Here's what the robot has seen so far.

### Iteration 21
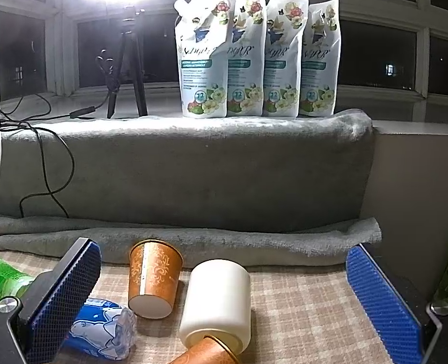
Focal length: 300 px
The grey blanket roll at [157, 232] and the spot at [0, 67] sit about 0.815 m from each other.
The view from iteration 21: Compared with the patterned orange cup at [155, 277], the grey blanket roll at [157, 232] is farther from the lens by 0.098 m.

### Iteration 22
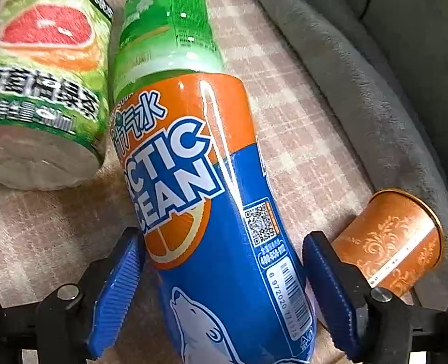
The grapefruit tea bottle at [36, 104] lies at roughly 0.090 m from the camera.
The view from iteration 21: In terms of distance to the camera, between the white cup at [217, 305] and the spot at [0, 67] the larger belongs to the spot at [0, 67].
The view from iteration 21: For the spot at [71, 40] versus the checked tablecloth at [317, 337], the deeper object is the spot at [71, 40].

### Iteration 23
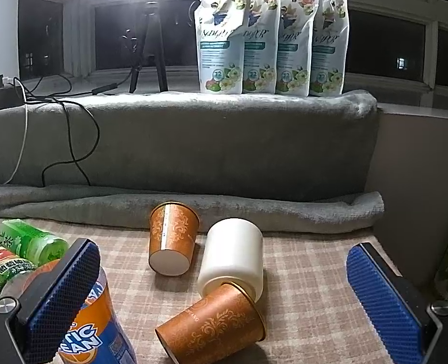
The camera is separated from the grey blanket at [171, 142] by 0.455 m.
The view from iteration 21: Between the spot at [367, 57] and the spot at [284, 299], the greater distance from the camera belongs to the spot at [367, 57].
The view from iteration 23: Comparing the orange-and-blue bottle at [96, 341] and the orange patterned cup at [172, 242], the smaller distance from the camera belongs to the orange-and-blue bottle.
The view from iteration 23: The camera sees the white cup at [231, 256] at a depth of 0.306 m.
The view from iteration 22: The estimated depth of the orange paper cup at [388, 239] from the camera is 0.150 m.
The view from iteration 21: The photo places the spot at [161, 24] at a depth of 1.046 m.
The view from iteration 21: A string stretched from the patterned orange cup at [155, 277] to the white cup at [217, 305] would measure 0.090 m.
